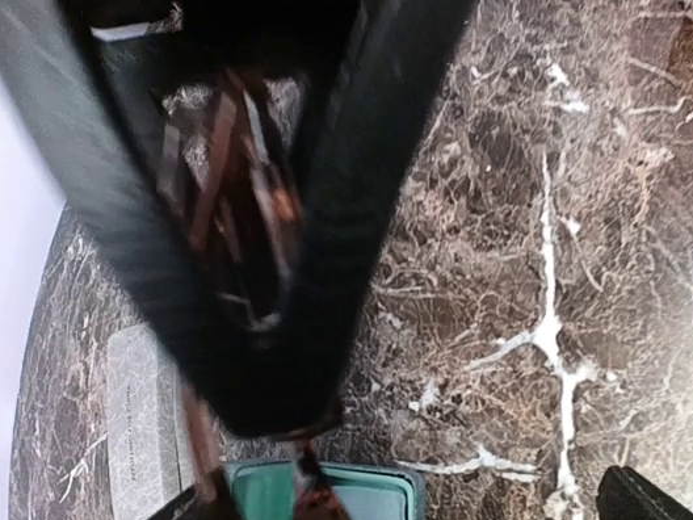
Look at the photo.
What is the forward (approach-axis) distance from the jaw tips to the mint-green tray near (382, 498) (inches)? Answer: 3.2 inches
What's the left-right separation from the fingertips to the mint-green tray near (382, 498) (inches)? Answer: Left 0.6 inches
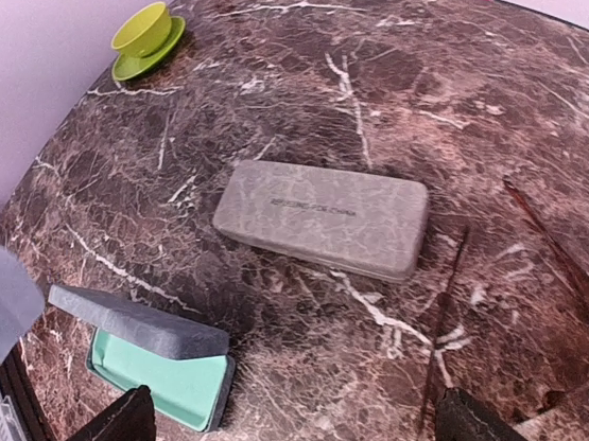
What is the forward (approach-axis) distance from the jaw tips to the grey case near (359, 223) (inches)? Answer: 6.2 inches
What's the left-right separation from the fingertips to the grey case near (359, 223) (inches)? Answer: Right 1.7 inches
